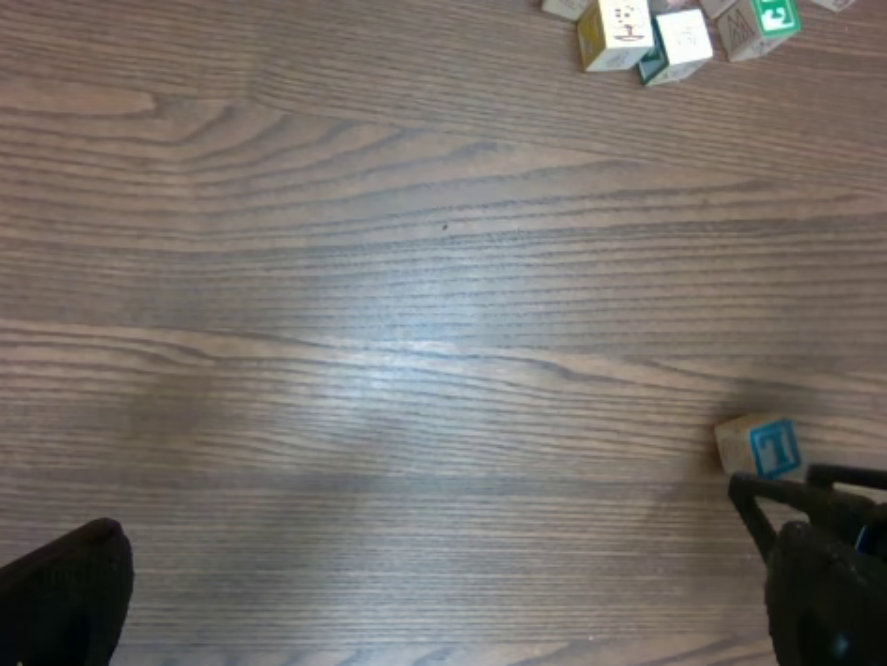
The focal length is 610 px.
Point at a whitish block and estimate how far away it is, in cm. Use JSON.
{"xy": [617, 49], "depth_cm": 34.3}
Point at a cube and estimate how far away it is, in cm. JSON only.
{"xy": [681, 53], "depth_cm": 34.8}
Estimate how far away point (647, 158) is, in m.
0.374
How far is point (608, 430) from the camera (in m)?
0.356
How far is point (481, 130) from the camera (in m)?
0.352
